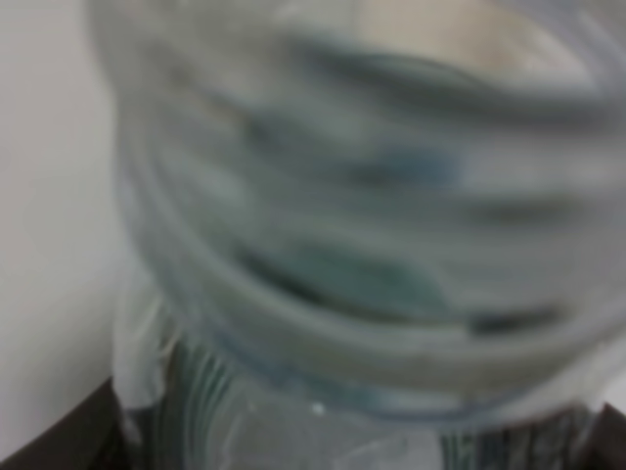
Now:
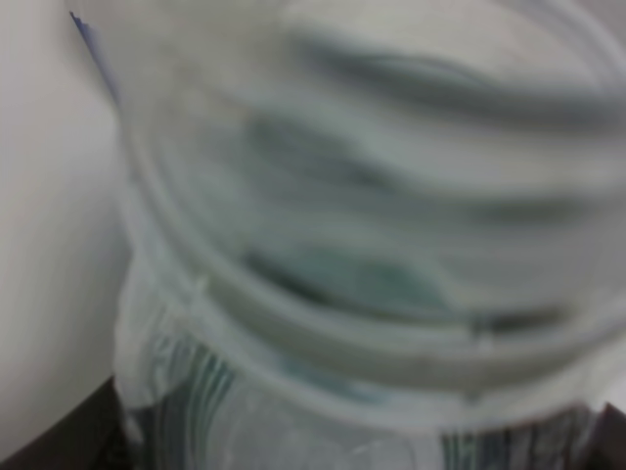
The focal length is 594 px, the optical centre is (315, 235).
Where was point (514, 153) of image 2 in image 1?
out of view
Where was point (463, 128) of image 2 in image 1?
out of view
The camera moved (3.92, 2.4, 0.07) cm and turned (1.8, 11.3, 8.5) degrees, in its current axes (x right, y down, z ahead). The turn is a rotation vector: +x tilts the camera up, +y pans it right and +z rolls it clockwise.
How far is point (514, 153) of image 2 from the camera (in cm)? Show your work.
Same point in image 1: out of view, so can't triangulate
Depth by eye ≈ 26.3 cm
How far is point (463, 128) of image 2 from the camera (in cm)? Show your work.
Same point in image 1: out of view, so can't triangulate
Depth by eye ≈ 26.5 cm
